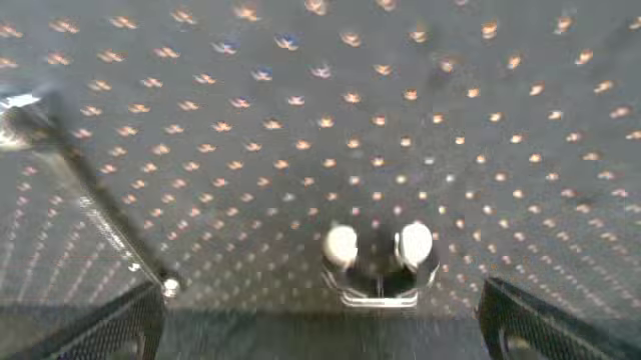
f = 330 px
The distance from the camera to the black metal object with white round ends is 5.2 inches.
